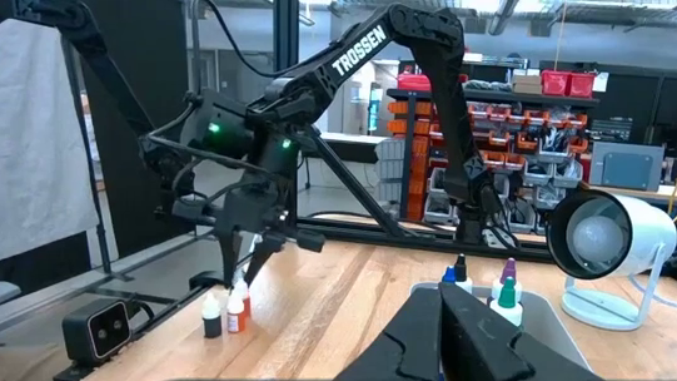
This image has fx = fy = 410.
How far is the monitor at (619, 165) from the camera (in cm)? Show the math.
Real span: about 34.2 cm
Opposite edges: (592, 163), (660, 169)
Apparent span = sqrt((660 - 592)^2 + (169 - 163)^2) = 68 px
Depth = focal length * real span / apparent span = 410 * 34.2 / 68 = 206.2 cm
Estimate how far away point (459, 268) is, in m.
0.385
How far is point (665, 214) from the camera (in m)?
0.530
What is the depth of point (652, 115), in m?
3.840
